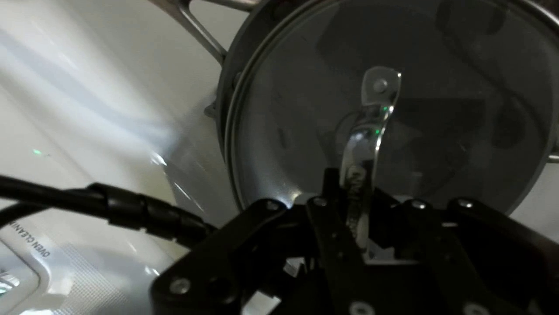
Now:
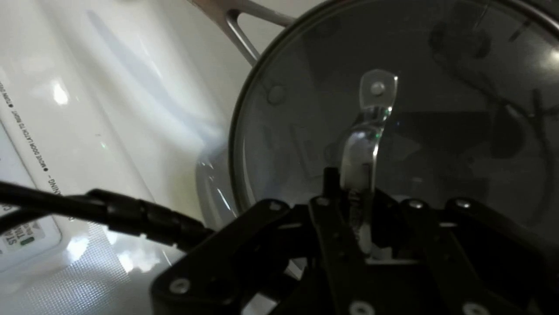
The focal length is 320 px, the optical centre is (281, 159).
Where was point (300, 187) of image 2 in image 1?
[285, 167]
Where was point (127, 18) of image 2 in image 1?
[27, 17]
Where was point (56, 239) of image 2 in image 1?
[32, 282]
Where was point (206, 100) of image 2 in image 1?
[146, 100]
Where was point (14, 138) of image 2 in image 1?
out of view
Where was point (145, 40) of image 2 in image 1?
[57, 42]
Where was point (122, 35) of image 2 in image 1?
[27, 38]
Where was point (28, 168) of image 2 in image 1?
out of view
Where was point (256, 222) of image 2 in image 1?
on the gripper
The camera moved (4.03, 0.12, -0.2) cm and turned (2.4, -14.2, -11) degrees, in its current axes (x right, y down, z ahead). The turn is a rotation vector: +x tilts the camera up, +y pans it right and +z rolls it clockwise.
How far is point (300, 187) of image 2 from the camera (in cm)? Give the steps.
Same point in image 1: (285, 167)
Lens distortion: small
Corrected for the turn = (285, 167) rotated by (-2.4, 14.2, 11) degrees = (363, 189)
Parallax in x = 363 − 300 = 63 px
Pixels from centre = 363 − 281 = 82 px
Depth = (focal length × move right − pixels from centre × move ahead) ÷ parallax = (320 × 4.03 − 82 × (-0.2)) ÷ 63 = (1289.6 − (-16.4)) ÷ 63 = 1306 ÷ 63 = 20.7 cm
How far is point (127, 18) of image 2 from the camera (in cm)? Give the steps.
Same point in image 1: (27, 17)
Lens distortion: small
Corrected for the turn = (27, 17) rotated by (-2.4, 14.2, 11) degrees = (164, 18)
Parallax in x = 164 − 127 = 37 px
Pixels from centre = 164 − 281 = -117 px
Depth = (focal length × move right − pixels from centre × move ahead) ÷ parallax = (320 × 4.03 − (-117) × (-0.2)) ÷ 37 = (1289.6 − 23.4) ÷ 37 = 1266.2 ÷ 37 = 34.2 cm
